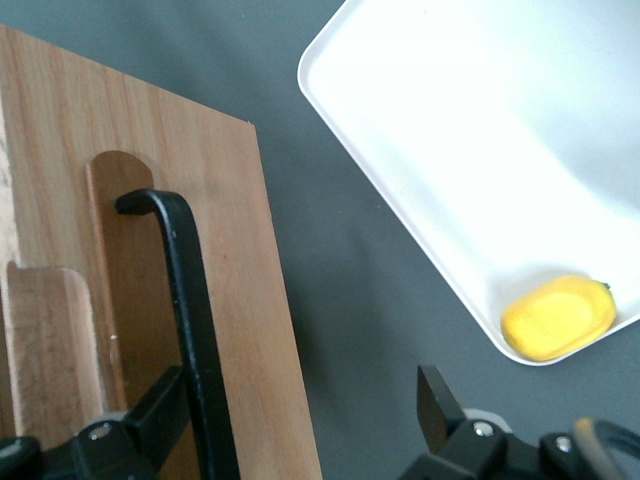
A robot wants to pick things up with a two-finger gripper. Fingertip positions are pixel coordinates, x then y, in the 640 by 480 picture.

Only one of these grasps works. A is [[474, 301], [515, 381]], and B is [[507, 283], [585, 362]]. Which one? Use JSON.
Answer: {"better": "B", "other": "slips"}

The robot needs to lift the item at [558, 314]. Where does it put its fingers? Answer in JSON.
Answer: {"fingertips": [[530, 273], [584, 356]]}

